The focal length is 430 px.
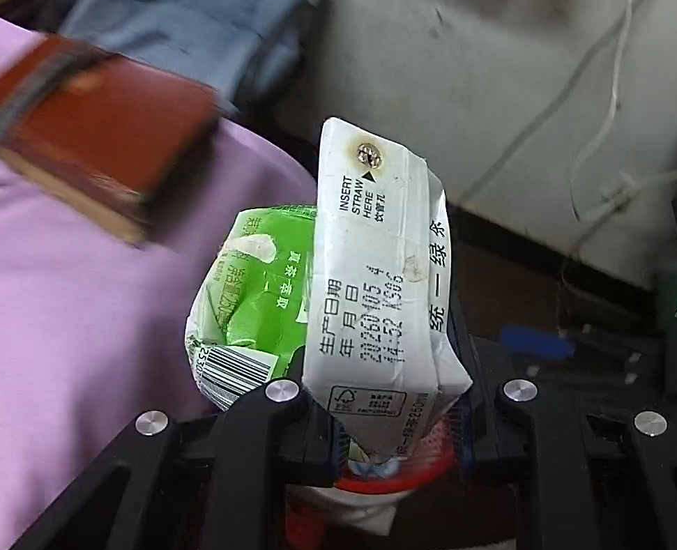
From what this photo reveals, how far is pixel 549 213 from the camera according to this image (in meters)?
1.063

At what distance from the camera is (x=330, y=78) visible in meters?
1.001

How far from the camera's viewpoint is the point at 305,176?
276mm

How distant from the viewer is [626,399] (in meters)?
0.190

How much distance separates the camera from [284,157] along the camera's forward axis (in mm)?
257

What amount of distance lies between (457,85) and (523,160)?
0.857ft

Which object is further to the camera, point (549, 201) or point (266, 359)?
point (549, 201)

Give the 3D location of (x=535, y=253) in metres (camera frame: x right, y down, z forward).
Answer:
(0.582, -0.052, 1.184)

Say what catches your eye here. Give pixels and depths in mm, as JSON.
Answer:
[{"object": "red-brown book", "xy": [101, 132], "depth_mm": 167}]

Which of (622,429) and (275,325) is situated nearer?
(622,429)

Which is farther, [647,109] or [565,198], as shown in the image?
[565,198]

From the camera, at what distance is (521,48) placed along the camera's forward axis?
0.755 meters

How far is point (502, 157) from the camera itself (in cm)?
98.9

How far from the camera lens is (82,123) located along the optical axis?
6.59 inches

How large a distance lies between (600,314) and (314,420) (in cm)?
139.8

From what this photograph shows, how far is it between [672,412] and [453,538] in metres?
0.775

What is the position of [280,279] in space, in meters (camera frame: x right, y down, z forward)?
(-0.016, 0.001, 0.121)

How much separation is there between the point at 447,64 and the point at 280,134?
54.4cm
